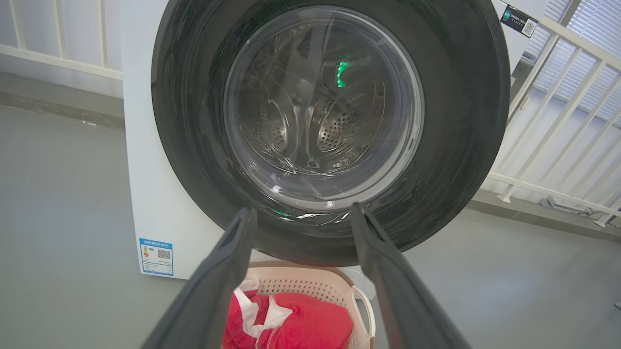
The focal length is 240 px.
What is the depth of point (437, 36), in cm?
28.7
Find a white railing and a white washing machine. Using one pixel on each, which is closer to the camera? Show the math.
White railing: pixel (83, 68), depth ≈ 85.3 cm
White washing machine: pixel (298, 88), depth ≈ 36.7 cm
Depths: 36.7 < 85.3
Closer to the camera: white washing machine
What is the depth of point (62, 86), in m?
0.912
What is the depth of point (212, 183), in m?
0.371
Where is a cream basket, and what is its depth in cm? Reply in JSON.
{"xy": [324, 282], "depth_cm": 51.1}
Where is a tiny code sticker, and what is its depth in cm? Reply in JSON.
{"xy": [156, 250], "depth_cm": 46.7}
